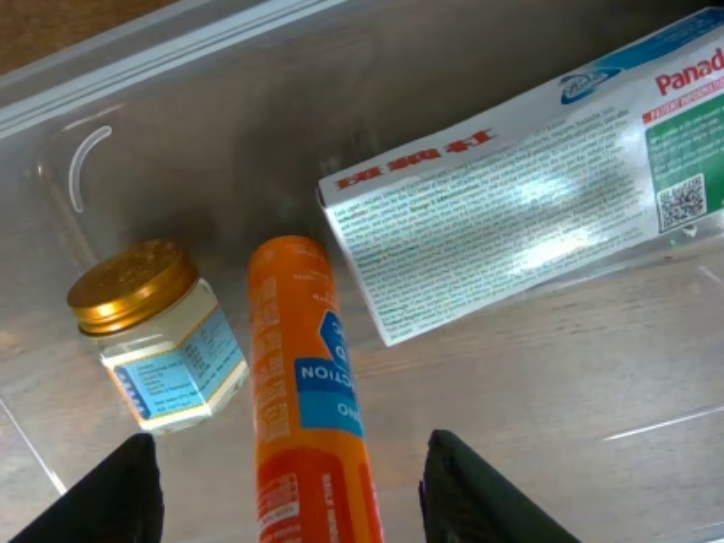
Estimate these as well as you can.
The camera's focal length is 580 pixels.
From this vantage point, how far off is the spot at pixel x=294, y=427?
1. 35 centimeters 2. 22 centimeters 3. 9 centimeters 4. 14 centimeters
4.
Depth to the spot at pixel x=528, y=206, please.
1. 8 centimeters 2. 16 centimeters 3. 63 centimeters 4. 32 centimeters
2.
Is it the spot at pixel x=590, y=156 or the spot at pixel x=246, y=229 that's farther from the camera?
1. the spot at pixel x=246, y=229 2. the spot at pixel x=590, y=156
1.
